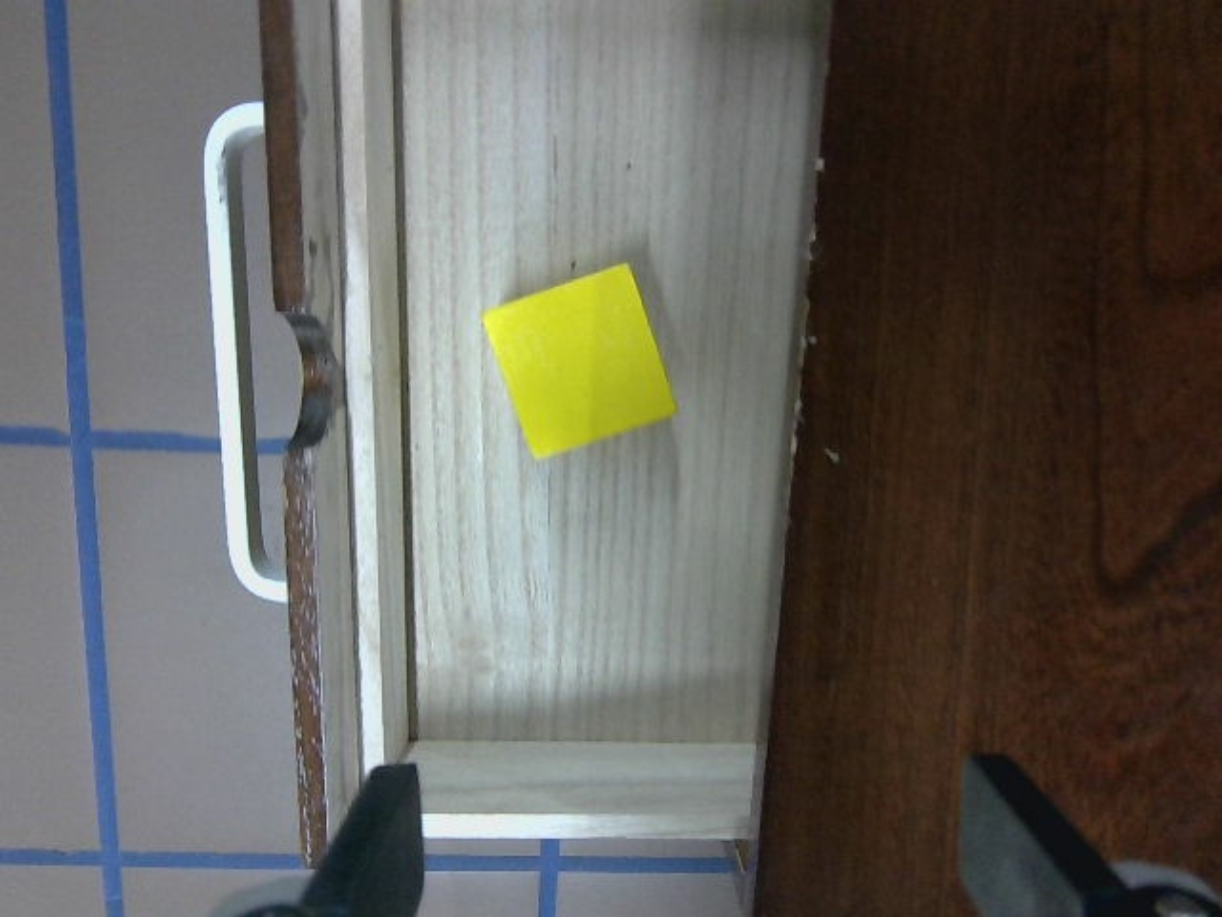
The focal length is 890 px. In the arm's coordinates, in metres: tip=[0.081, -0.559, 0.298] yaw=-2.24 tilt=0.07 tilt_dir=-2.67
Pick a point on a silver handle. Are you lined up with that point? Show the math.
Silver handle: at (239, 125)
Where the gripper would land: (623, 546)
Offset right in the image ≈ -0.118 m
Offset up in the image ≈ 0.148 m
Image right, in the arm's axes = (cos(yaw), sin(yaw)) = (cos(-2.24), sin(-2.24)) = (-0.620, -0.784)
Image up, in the arm's axes = (-sin(yaw), cos(yaw)) = (0.784, -0.620)
Move = offset right * image right + offset up * image up = -0.118 * (-0.620, -0.784) + 0.148 * (0.784, -0.620) = (0.189, 0.001) m
Goal = tip + move = (0.081, -0.559) + (0.189, 0.001) = (0.270, -0.558) m
Distance to move = sqrt(0.189^2 + 0.001^2) = 0.189 m
Lined up (within 0.02 m)? 0.189 >= 0.02, so no
